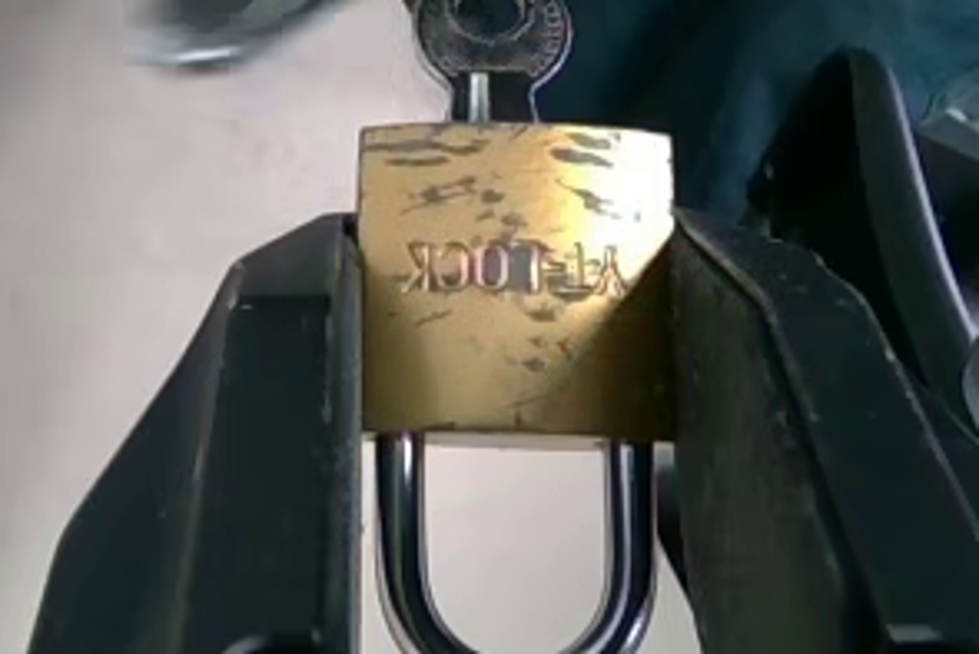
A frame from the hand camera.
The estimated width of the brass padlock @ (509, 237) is 2.1 cm.
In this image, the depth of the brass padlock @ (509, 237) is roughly 9.1 cm.
